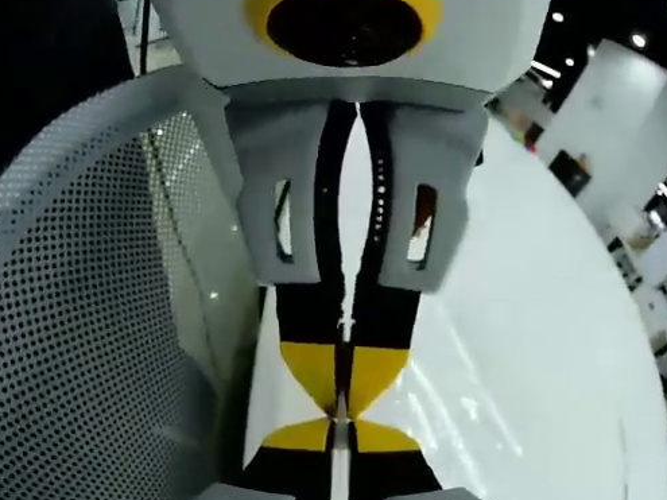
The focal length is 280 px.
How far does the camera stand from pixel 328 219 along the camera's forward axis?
9.7cm

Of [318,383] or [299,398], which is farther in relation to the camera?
[299,398]

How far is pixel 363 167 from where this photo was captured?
39.9 cm

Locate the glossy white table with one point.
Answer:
[566,395]

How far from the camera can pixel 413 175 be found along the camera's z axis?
0.263 ft

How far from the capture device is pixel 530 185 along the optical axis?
734mm

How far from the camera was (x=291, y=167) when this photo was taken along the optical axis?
0.086m

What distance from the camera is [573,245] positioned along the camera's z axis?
0.564 meters

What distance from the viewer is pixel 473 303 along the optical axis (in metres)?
0.282

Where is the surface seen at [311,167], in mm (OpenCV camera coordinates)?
(-7, -25, 85)

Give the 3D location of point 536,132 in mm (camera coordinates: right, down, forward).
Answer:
(1900, -1173, 2026)

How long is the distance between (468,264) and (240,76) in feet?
1.097

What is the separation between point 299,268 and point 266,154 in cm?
4.0

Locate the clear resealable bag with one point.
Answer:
(452, 368)

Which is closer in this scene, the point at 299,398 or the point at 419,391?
the point at 299,398

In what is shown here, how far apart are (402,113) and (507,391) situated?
0.900 ft

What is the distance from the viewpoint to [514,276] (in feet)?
1.142

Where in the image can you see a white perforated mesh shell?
(54, 341)

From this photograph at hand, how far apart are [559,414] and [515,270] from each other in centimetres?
21.8

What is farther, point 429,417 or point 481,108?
point 429,417
